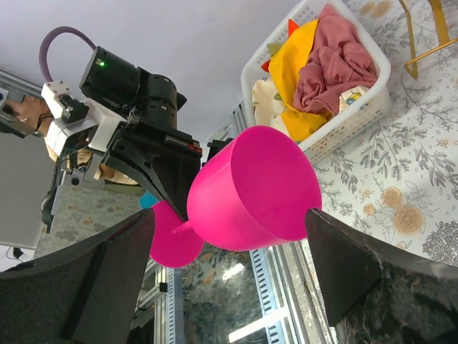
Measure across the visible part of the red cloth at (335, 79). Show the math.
True size ≈ 13.7 cm
Opposite edges: (324, 112), (355, 27)
Size in pixels = √((355 − 324)² + (112 − 27)²) = 90 px
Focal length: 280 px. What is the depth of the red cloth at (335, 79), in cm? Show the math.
Depth = focal length × true size / size in pixels = 280 × 13.7 / 90 = 42.6 cm
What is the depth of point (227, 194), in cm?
16.9
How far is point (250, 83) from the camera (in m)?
0.68
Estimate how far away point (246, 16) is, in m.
0.69
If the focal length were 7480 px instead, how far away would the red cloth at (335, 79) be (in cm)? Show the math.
Depth = focal length × true size / size in pixels = 7480 × 13.7 / 90 = 1138.6 cm
